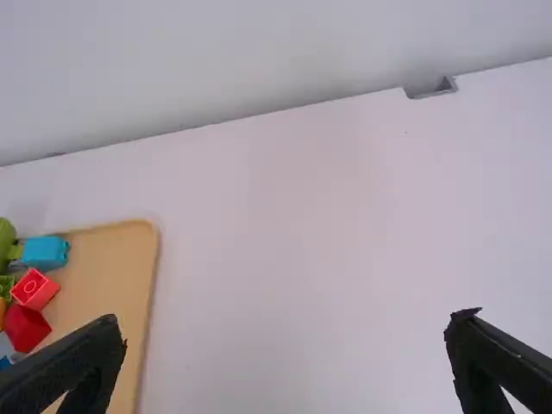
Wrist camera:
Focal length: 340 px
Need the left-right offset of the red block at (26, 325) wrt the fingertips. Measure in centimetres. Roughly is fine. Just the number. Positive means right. -25
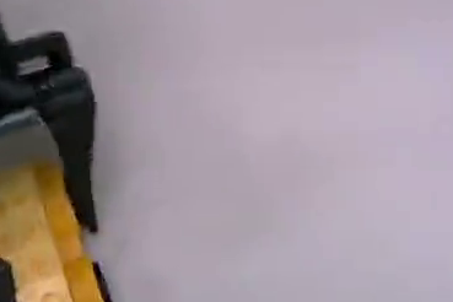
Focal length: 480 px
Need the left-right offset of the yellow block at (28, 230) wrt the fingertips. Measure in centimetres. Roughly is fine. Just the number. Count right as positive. -10
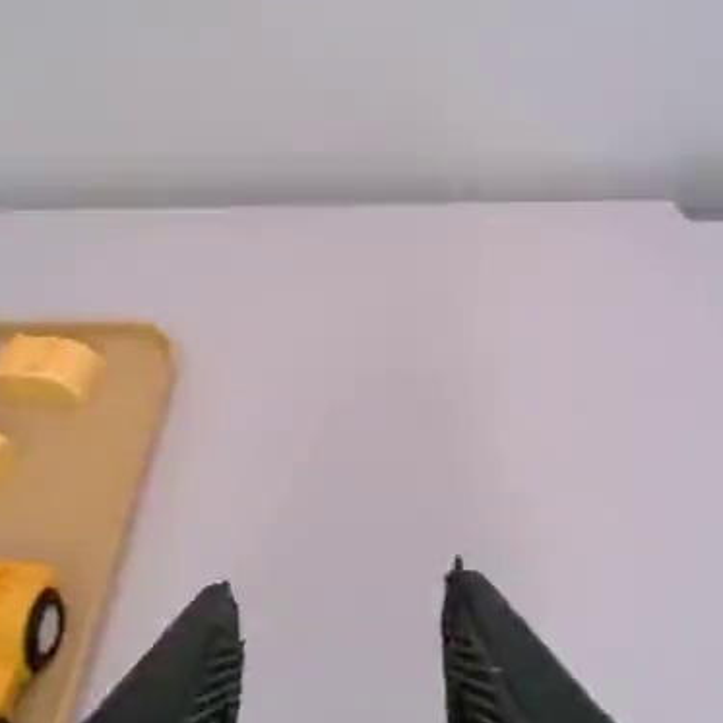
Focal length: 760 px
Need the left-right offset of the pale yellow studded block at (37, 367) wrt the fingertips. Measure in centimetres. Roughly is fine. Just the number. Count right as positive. -16
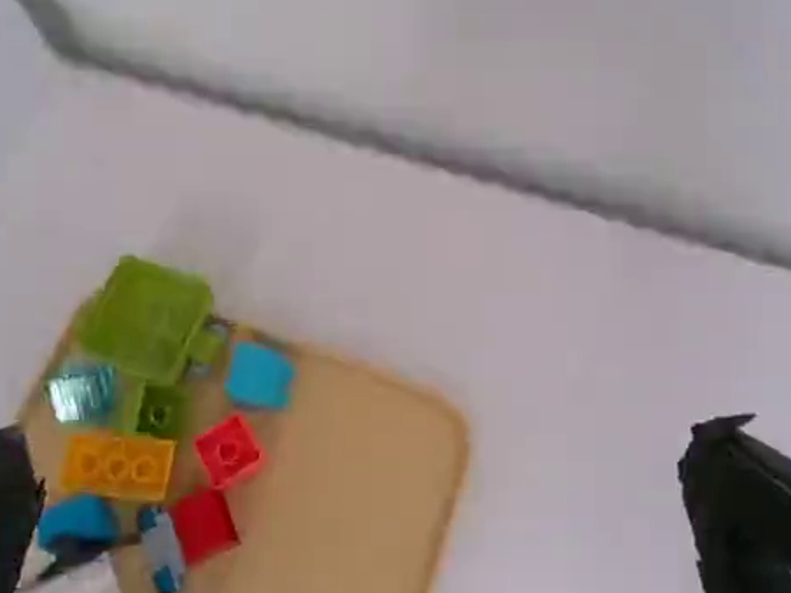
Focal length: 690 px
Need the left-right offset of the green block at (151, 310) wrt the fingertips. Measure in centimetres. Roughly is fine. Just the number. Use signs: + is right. -13
